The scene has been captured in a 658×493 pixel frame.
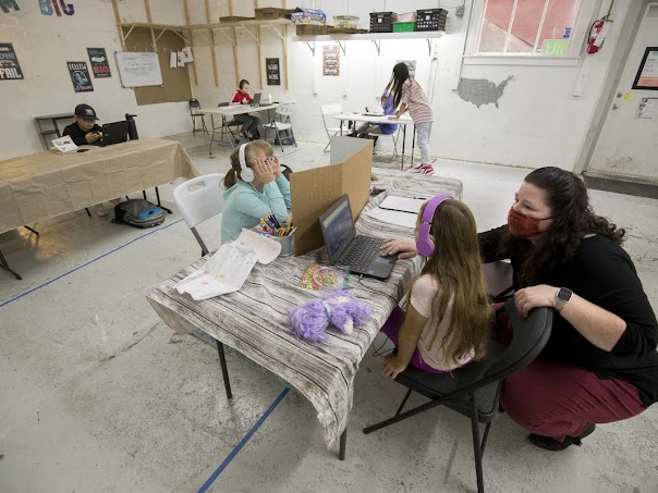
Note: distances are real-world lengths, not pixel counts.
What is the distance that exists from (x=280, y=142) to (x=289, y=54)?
1777 millimetres

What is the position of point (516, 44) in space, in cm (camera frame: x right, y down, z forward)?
(266, -288, 491)

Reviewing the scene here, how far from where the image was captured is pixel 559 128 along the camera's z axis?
500 cm

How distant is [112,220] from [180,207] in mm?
2428

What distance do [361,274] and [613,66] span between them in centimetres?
538

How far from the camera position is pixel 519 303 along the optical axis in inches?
43.3

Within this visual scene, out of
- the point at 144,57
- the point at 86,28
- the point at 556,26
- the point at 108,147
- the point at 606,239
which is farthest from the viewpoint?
the point at 144,57

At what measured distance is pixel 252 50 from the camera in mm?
6949

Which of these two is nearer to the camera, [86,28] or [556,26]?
[556,26]

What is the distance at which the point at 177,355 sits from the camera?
1.94m

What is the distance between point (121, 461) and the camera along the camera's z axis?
1398 millimetres

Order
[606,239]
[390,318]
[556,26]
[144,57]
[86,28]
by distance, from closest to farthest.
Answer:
[606,239]
[390,318]
[556,26]
[86,28]
[144,57]

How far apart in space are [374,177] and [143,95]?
6937mm

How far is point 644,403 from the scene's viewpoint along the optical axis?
1.19m

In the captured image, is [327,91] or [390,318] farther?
[327,91]

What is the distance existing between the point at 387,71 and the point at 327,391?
237 inches

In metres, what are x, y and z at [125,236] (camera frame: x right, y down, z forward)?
(-2.04, -0.10, 3.30)

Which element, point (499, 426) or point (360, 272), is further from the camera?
point (499, 426)

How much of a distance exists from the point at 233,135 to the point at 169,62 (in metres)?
2.49

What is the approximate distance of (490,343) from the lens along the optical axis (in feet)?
4.73

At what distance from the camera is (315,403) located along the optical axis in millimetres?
872

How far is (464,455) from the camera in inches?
57.7

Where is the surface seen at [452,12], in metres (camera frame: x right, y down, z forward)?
(1.79, -3.41, 5.00)
